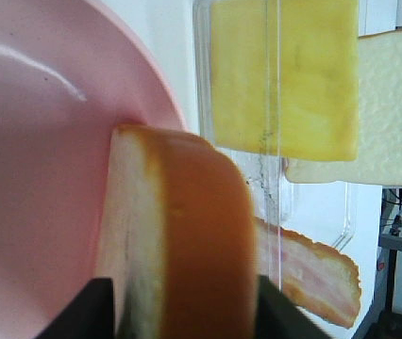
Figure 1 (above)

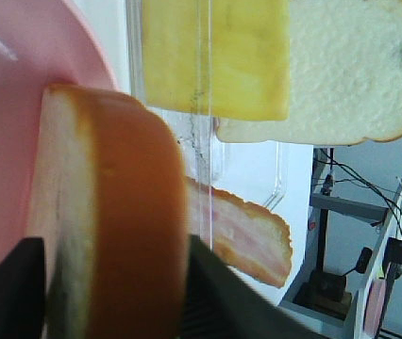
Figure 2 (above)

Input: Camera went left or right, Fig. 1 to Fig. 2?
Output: right
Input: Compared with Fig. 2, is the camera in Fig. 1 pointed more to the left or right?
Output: left
